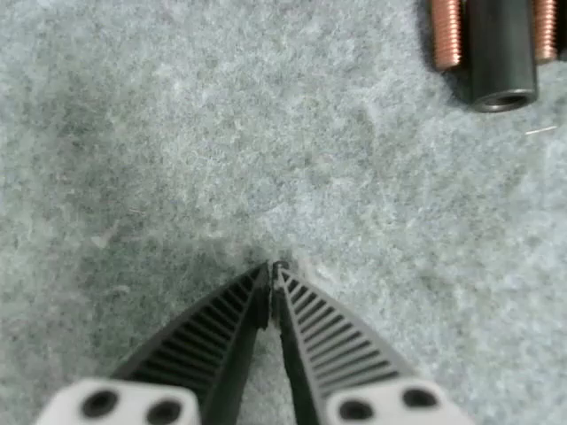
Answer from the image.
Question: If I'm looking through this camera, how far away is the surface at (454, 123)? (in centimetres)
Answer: 12.7

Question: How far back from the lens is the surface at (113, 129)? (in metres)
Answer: 0.147

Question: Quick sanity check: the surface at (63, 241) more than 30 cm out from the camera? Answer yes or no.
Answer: no

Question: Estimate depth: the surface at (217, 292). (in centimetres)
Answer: 11.3

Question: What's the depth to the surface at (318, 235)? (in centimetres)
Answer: 13.2

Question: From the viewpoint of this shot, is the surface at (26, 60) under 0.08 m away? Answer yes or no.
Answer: no

